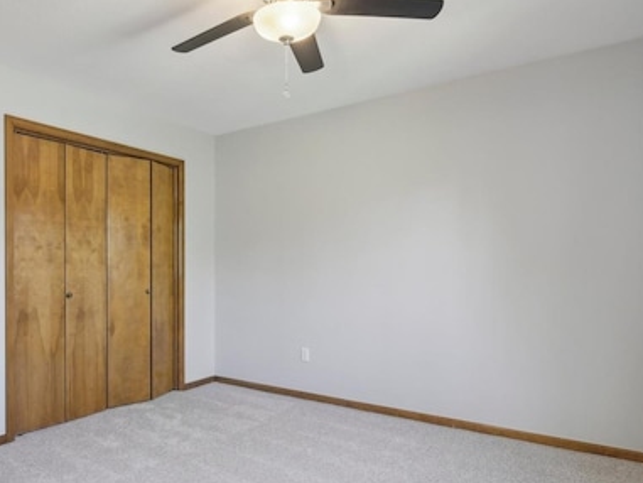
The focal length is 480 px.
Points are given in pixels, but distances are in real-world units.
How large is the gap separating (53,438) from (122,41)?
99.7 inches

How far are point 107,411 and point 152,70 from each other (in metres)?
2.56

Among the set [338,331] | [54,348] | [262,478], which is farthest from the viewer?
[338,331]

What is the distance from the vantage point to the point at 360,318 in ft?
12.8

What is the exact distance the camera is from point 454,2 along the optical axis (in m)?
2.57

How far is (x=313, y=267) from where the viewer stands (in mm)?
4124

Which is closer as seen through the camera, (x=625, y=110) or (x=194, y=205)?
(x=625, y=110)

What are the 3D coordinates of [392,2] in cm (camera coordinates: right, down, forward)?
(25, -91, 199)

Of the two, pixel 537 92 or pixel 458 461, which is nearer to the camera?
pixel 458 461

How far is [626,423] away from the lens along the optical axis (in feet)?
10.2

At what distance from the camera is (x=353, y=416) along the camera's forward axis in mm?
3660

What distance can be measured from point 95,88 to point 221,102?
95cm

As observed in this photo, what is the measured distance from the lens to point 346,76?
340 cm

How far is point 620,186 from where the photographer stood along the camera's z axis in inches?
126

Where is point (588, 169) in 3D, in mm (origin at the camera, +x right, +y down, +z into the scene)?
(1569, -416, 3281)

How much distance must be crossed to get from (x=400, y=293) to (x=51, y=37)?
287 centimetres

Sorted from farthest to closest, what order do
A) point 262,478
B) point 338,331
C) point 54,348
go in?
1. point 338,331
2. point 54,348
3. point 262,478

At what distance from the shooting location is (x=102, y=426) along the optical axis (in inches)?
123

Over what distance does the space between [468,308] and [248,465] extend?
186cm

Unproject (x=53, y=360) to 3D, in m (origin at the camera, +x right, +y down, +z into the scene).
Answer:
(-1.94, 0.86, 3.12)

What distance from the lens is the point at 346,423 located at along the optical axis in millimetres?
3491

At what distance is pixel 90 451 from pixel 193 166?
2694mm

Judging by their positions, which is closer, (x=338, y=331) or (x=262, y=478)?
(x=262, y=478)
